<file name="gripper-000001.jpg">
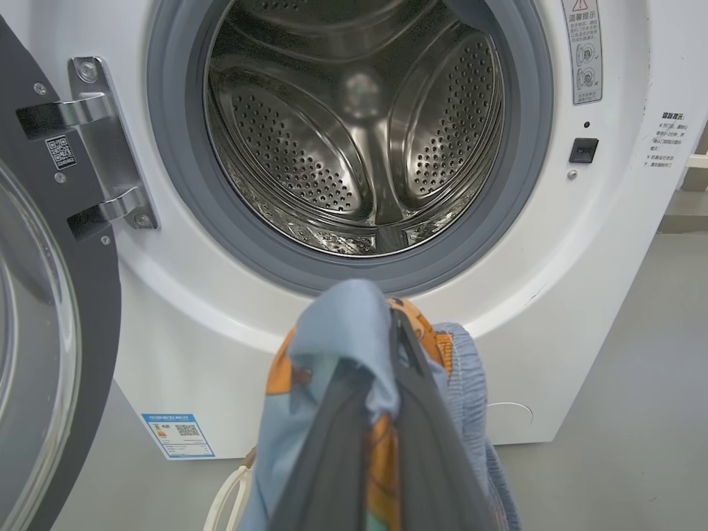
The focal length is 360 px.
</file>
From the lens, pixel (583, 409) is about 57.6 centimetres away.
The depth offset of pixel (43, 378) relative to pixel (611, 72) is -5.6 centimetres.
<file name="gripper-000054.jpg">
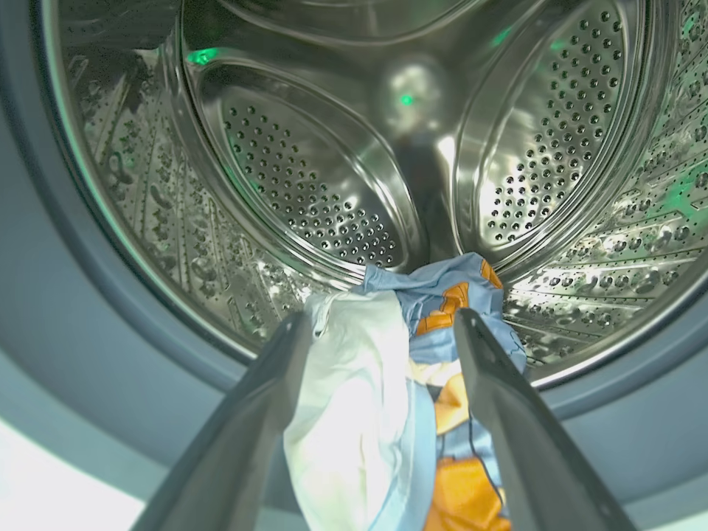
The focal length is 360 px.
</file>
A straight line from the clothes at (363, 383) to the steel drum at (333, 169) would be 33.4 centimetres long.
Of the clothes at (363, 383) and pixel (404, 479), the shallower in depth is pixel (404, 479).
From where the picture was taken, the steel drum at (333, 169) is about 46.2 centimetres away.
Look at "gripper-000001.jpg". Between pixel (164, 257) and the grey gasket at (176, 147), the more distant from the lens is pixel (164, 257).
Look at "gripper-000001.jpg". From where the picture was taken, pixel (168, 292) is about 37.1 centimetres away.
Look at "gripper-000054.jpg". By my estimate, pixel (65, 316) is 13.8 centimetres from the camera.
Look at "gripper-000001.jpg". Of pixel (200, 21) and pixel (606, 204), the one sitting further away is pixel (606, 204).
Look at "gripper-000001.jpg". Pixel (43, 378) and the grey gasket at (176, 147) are 18.7 centimetres apart.
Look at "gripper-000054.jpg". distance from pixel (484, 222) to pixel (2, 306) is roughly 44.7 centimetres
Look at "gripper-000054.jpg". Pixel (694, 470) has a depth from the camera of 12.0 centimetres.
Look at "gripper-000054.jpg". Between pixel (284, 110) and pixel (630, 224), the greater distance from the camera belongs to pixel (284, 110).
